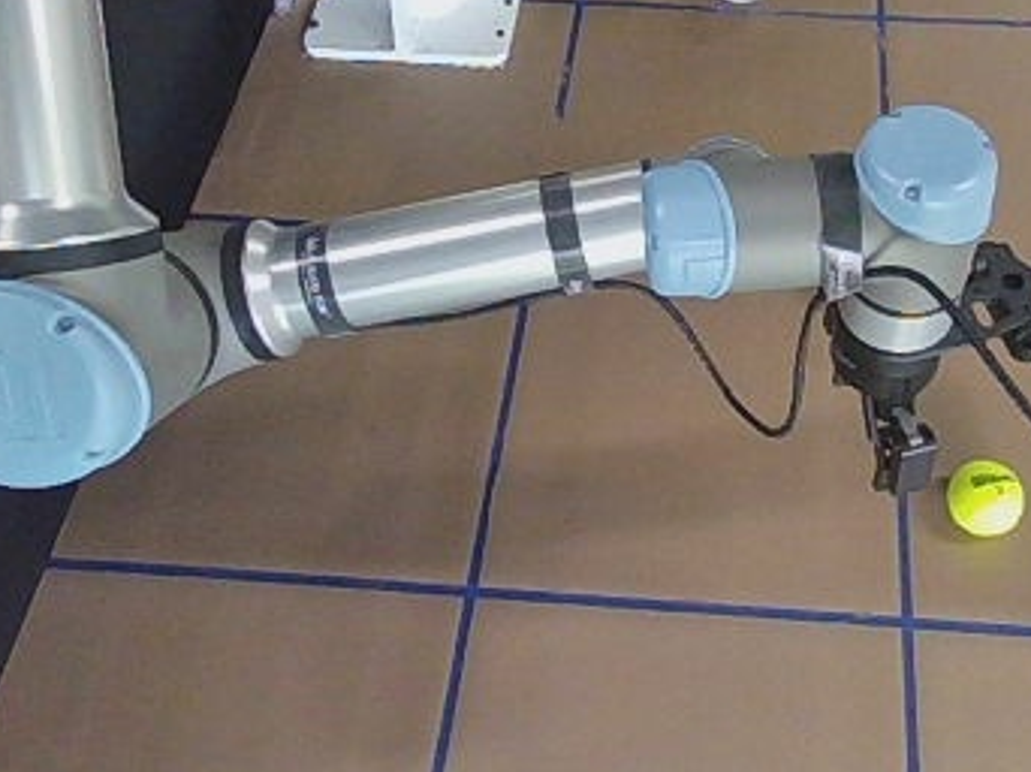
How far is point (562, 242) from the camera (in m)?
0.724
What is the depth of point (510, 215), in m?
0.724
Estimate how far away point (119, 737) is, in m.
0.951
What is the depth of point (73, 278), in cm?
57.2
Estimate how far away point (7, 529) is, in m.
1.139
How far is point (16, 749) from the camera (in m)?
0.945
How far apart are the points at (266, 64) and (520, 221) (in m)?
0.837
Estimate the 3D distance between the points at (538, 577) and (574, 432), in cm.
15.1
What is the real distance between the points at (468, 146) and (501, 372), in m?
0.322
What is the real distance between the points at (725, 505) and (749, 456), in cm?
5.7
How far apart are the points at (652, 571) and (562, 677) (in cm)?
12.3
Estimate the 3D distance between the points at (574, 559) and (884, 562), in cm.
28.9
